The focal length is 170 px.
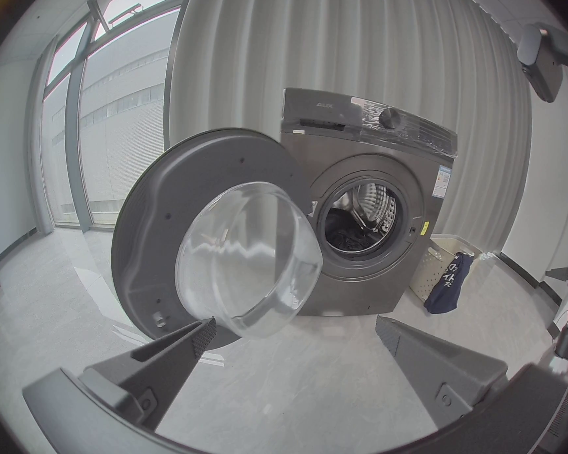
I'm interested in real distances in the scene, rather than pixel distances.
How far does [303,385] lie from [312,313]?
0.306 m

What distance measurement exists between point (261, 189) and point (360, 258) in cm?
49.8

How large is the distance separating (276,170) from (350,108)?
0.289 meters

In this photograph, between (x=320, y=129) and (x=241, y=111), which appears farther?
(x=241, y=111)

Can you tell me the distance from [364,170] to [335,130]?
0.142m

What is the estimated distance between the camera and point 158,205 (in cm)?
17.1

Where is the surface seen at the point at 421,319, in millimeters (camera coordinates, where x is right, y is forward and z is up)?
(711, 651, -476)

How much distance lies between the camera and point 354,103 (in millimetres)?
374

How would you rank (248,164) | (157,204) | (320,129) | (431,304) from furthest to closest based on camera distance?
(431,304) → (320,129) → (248,164) → (157,204)

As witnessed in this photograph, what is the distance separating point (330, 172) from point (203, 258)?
394mm

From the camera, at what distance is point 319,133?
414 mm

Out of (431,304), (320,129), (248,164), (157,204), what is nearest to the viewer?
(157,204)

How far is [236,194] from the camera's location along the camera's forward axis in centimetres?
25.2

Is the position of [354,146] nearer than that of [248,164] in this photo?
No

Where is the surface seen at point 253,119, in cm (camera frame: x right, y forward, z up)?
(-17.0, 83.0, 58.0)

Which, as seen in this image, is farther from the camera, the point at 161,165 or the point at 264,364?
the point at 264,364

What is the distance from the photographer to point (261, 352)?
1.808ft

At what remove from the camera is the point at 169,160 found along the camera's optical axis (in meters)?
0.175

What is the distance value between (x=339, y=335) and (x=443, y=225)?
128.1 centimetres

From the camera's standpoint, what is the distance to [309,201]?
435 millimetres

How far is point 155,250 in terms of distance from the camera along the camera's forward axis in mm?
180

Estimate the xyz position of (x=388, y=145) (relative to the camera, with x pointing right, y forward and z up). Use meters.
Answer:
(0.291, 0.408, 0.235)

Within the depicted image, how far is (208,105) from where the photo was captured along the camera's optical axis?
79.1 cm
